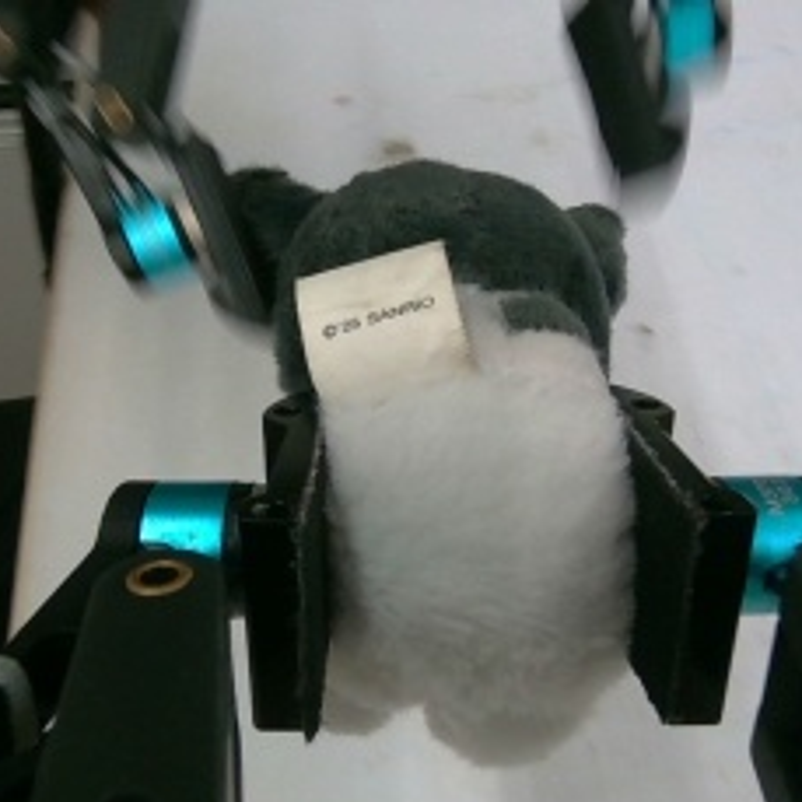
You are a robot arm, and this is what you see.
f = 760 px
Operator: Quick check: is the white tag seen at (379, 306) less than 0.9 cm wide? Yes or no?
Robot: No.
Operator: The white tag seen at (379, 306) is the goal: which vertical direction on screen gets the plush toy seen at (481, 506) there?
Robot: up
